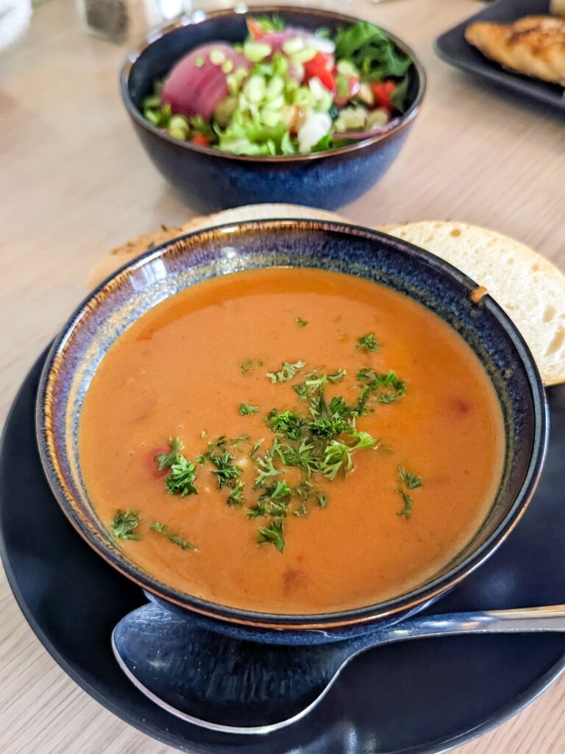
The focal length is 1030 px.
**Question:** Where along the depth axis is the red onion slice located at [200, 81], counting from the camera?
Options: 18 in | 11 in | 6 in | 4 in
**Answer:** 18 in

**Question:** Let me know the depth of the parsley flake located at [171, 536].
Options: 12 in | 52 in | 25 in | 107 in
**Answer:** 12 in

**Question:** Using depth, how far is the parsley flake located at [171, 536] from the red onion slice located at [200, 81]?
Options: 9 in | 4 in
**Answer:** 9 in

